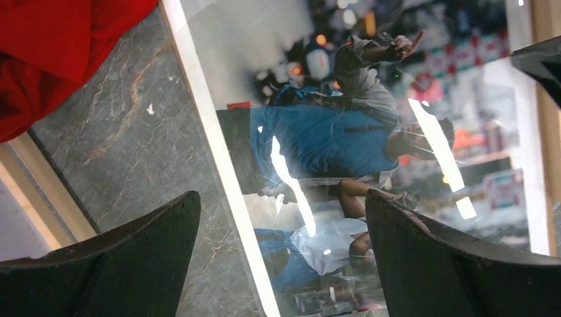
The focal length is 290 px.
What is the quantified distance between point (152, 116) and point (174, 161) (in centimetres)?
5.0

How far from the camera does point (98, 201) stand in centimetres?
31.3

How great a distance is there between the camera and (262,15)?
25.1 centimetres

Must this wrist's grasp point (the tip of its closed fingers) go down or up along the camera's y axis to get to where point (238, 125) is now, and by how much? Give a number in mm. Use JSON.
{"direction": "up", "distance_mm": 52}

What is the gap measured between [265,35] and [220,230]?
0.202 m

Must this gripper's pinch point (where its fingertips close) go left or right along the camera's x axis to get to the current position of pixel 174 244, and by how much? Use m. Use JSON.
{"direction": "left", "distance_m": 0.042}

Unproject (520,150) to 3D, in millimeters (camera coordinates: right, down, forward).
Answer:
(217, -8, 260)

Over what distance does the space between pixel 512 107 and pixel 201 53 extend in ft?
0.936

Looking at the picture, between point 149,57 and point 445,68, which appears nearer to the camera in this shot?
point 445,68

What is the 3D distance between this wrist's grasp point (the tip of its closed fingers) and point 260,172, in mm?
140

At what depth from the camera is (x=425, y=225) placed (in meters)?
0.094

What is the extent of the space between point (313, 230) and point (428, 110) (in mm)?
160

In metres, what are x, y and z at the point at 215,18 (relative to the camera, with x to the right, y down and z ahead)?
(-0.062, -0.127, 0.255)

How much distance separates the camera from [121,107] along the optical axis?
0.935 feet

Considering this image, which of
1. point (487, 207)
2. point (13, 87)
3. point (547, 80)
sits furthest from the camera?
point (487, 207)

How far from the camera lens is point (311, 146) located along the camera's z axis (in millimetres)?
276

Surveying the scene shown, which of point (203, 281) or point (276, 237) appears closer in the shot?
point (276, 237)

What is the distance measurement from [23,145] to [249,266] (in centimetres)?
26.2

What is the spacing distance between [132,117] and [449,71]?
0.993 feet

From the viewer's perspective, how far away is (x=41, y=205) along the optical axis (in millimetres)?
276

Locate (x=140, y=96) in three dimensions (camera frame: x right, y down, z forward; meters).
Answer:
(-0.142, -0.062, 0.281)

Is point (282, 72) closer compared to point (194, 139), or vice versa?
point (282, 72)

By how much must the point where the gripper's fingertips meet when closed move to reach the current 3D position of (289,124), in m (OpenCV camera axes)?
(0.006, -0.052, 0.123)

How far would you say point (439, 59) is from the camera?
0.813 feet

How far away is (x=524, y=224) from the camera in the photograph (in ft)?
0.906

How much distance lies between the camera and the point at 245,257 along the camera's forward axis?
1.032 ft

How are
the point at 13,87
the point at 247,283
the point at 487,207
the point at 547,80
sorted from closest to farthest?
the point at 547,80, the point at 13,87, the point at 487,207, the point at 247,283
